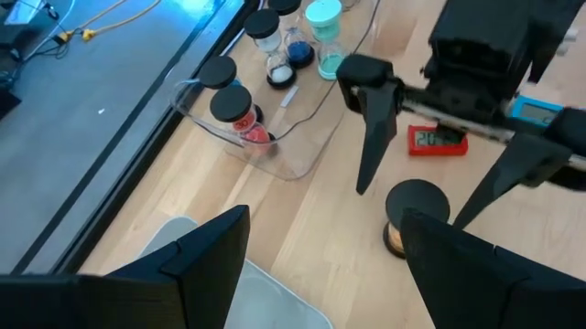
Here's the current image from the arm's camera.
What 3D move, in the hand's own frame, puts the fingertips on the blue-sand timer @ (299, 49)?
0.005 m to the left, then 0.071 m up, then 0.382 m forward

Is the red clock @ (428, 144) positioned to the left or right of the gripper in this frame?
right

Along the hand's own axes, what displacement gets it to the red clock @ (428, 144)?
0.141 m to the right, then 0.036 m down, then 0.233 m forward

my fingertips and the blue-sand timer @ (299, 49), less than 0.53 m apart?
yes

